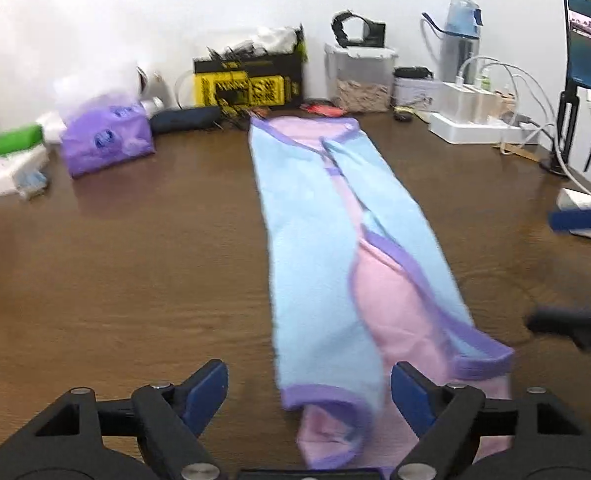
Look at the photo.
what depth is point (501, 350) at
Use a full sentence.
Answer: From the lens, point (501, 350) is about 19 cm away.
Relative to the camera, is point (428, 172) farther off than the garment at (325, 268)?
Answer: Yes
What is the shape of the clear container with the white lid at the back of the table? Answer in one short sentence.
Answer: It is roughly box-shaped.
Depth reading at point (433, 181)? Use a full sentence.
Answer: The camera sees point (433, 181) at a depth of 41 cm.
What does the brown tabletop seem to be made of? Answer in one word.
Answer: Wood
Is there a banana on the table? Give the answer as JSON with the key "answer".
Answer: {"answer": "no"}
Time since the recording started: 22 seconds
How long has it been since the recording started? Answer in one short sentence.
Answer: It has been 22 seconds since the recording started.
